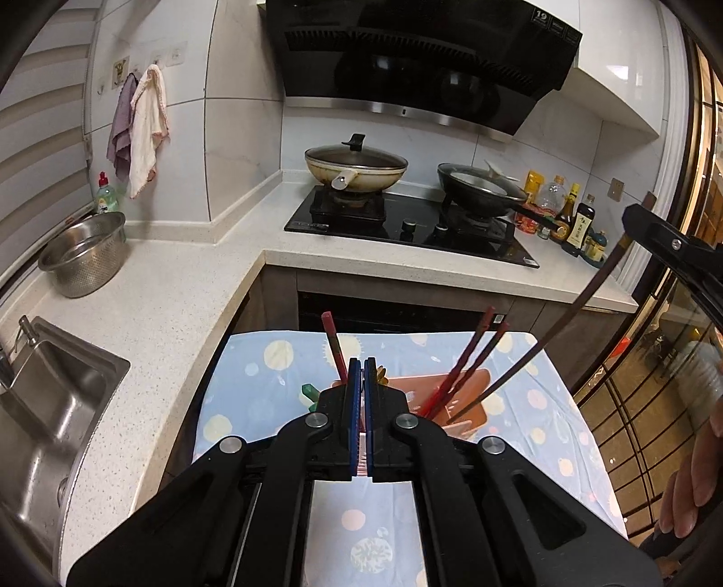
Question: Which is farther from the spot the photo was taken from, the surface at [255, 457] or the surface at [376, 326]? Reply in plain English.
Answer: Of the surface at [255, 457] and the surface at [376, 326], the more distant from the viewpoint is the surface at [376, 326].

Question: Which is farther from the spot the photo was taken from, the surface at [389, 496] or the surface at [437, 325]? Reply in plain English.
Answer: Of the surface at [389, 496] and the surface at [437, 325], the more distant from the viewpoint is the surface at [437, 325].

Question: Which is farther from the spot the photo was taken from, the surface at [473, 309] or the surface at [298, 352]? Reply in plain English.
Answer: Of the surface at [473, 309] and the surface at [298, 352], the more distant from the viewpoint is the surface at [473, 309].

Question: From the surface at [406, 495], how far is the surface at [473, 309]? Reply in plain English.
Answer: Measured point to point, the surface at [406, 495] and the surface at [473, 309] are 535 mm apart.

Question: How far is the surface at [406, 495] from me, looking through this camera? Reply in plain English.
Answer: Looking through the camera, the surface at [406, 495] is about 290 mm away.

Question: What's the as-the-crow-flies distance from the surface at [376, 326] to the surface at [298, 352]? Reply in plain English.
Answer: The Euclidean distance from the surface at [376, 326] to the surface at [298, 352] measures 343 mm.

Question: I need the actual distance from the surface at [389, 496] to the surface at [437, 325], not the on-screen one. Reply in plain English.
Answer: The segment joining the surface at [389, 496] and the surface at [437, 325] has a length of 529 mm.

